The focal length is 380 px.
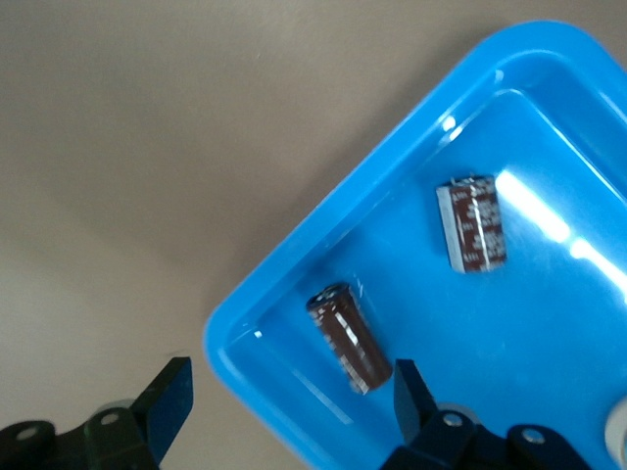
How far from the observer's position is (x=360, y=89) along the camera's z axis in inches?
8.31

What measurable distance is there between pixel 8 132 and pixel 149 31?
0.124 m

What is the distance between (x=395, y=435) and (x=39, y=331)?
27.7 cm

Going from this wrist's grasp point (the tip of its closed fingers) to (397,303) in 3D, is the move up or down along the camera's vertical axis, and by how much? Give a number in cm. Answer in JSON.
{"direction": "up", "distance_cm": 2.3}

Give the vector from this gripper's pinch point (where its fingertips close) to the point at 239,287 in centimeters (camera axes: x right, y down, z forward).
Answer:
(-3.3, -3.5, 5.1)

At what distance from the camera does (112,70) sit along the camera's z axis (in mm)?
232

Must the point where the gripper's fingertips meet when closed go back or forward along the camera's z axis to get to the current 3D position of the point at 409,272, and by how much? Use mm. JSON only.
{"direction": "forward", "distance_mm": 64}

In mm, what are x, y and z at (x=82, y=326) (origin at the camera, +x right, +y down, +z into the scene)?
(-176, 66, 283)

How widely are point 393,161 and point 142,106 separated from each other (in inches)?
6.31

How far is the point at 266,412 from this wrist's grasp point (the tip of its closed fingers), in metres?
0.088

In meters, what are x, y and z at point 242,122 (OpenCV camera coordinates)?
(-0.044, -0.070, 0.227)

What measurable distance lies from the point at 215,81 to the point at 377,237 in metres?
0.133

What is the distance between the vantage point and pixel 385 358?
0.734ft

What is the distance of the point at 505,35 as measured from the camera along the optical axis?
0.537ft

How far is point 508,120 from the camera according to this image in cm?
19.9

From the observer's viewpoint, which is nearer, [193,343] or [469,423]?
[469,423]

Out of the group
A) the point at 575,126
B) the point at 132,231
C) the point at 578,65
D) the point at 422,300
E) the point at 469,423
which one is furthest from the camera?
the point at 132,231

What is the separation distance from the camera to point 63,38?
0.232 meters

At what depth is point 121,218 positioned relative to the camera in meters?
0.256

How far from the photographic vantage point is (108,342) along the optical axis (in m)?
0.282

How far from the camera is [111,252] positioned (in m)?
0.263

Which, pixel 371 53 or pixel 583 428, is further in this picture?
pixel 583 428

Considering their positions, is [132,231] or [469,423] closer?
[469,423]

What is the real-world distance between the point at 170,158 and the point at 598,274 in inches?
10.28

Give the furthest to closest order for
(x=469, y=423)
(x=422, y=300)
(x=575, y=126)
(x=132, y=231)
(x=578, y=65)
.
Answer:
(x=132, y=231) > (x=422, y=300) > (x=575, y=126) > (x=578, y=65) > (x=469, y=423)

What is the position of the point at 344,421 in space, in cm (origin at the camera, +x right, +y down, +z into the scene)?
(1.9, 12.4, 25.7)

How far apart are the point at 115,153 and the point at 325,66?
0.146 meters
